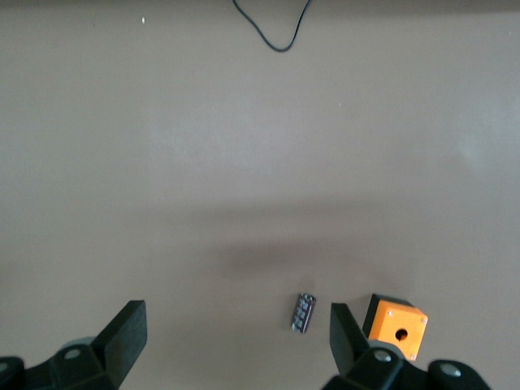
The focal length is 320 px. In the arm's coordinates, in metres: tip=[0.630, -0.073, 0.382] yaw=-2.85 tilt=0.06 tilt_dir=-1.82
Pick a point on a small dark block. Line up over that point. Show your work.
Small dark block: at (304, 313)
Spot straight below the gripper: (246, 216)
Offset right in the image ≈ 0.095 m
Offset up in the image ≈ -0.166 m
Image right, in the arm's axes = (cos(yaw), sin(yaw)) = (cos(-2.85), sin(-2.85)) = (-0.958, -0.287)
Image up, in the arm's axes = (-sin(yaw), cos(yaw)) = (0.287, -0.958)
Move = offset right * image right + offset up * image up = 0.095 * (-0.958, -0.287) + (-0.166) * (0.287, -0.958) = (-0.139, 0.132) m
Goal = tip + move = (0.630, -0.073) + (-0.139, 0.132) = (0.491, 0.059) m
Distance to move = sqrt((-0.139)^2 + 0.132^2) = 0.192 m
Already lined up (within 0.02 m)? 0.192 >= 0.02, so no
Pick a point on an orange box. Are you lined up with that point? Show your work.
Orange box: at (396, 327)
Spot straight below the gripper: (246, 216)
Offset right in the image ≈ 0.242 m
Offset up in the image ≈ -0.180 m
Image right, in the arm's axes = (cos(yaw), sin(yaw)) = (cos(-2.85), sin(-2.85)) = (-0.958, -0.287)
Image up, in the arm's axes = (-sin(yaw), cos(yaw)) = (0.287, -0.958)
Move = offset right * image right + offset up * image up = 0.242 * (-0.958, -0.287) + (-0.180) * (0.287, -0.958) = (-0.283, 0.103) m
Goal = tip + move = (0.630, -0.073) + (-0.283, 0.103) = (0.347, 0.030) m
Distance to move = sqrt((-0.283)^2 + 0.103^2) = 0.301 m
Lined up (within 0.02 m)? 0.301 >= 0.02, so no
